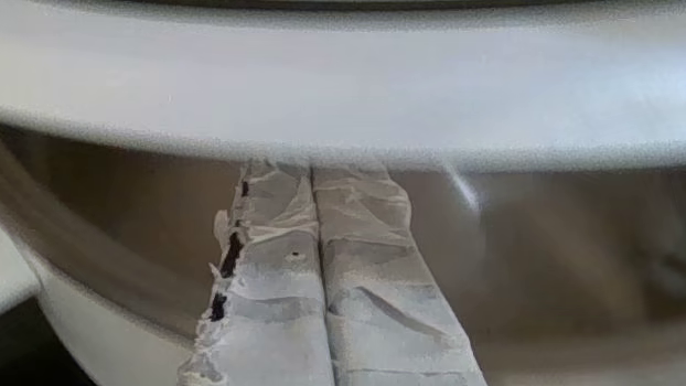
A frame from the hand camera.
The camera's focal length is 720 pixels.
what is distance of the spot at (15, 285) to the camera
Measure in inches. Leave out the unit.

7.0

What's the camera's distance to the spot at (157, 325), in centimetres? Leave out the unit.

14.0

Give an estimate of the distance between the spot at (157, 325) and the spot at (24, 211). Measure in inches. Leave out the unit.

1.7

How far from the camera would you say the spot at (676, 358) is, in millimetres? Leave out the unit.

149

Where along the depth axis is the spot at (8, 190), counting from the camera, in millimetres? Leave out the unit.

158

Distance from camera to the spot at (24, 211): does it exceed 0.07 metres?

Yes.

